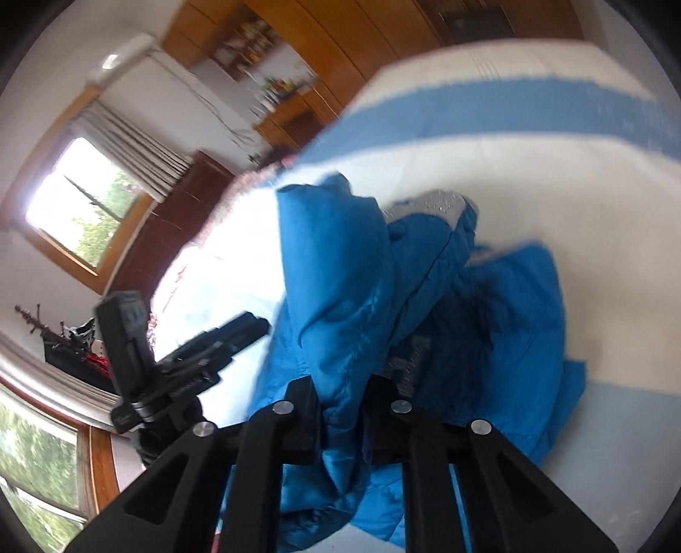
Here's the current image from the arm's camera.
[INFO] z offset the point at (255, 153) from the point at (398, 110): 201.3 cm.
[INFO] the point at (304, 134) distance from viewpoint: 240.3 cm.
[INFO] the point at (249, 229) depth value: 60.4 cm.
[INFO] estimated depth of the point at (173, 98): 168.6 cm.
[INFO] the point at (415, 107) z distance from camera: 45.0 cm.
[INFO] the point at (398, 110) ↔ the point at (255, 153) distance: 253.2 cm.
